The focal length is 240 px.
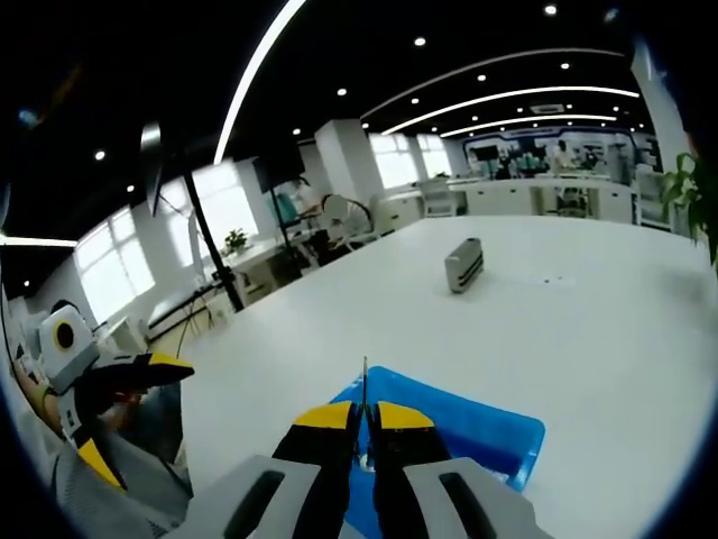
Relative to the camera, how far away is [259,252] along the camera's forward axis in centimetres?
210.7

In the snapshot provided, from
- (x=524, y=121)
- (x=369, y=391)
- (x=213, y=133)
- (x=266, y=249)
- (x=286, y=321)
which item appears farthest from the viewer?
(x=524, y=121)

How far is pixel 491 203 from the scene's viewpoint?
2179 mm

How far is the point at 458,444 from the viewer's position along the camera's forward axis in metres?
0.159

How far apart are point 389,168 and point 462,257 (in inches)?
209.87

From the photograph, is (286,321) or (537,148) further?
(537,148)

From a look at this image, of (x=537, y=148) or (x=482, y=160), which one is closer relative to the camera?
(x=537, y=148)

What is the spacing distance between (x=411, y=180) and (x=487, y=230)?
209.44 inches

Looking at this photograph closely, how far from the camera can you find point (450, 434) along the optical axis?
16.9 centimetres

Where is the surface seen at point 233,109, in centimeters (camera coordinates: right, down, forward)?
(-143.6, -200.2, 179.5)

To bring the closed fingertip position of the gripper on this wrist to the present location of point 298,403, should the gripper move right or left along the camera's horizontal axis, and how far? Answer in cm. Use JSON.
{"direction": "left", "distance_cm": 8.3}

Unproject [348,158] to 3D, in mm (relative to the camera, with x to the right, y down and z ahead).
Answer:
(-233, -2181, 3578)

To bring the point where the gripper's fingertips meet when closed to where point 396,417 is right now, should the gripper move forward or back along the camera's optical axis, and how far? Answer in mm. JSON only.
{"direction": "back", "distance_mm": 38}

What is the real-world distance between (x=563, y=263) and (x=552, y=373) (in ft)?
1.039

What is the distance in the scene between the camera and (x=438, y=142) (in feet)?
18.011

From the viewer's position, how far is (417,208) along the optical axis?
297.9cm

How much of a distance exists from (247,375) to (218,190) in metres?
4.358

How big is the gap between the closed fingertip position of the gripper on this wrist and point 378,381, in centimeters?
9.2

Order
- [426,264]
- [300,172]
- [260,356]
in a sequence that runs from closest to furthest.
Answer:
[260,356]
[426,264]
[300,172]

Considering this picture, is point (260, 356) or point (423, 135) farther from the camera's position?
point (423, 135)

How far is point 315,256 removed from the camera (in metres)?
2.378

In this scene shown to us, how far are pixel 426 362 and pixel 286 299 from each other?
45.6 centimetres

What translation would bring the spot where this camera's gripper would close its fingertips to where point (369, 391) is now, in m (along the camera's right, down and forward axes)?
(0.003, 0.038, 0.089)

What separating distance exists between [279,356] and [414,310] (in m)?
0.243

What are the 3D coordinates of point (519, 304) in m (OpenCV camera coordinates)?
(0.245, 0.026, 0.310)

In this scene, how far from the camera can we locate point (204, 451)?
199 millimetres

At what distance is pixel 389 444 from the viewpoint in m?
0.067
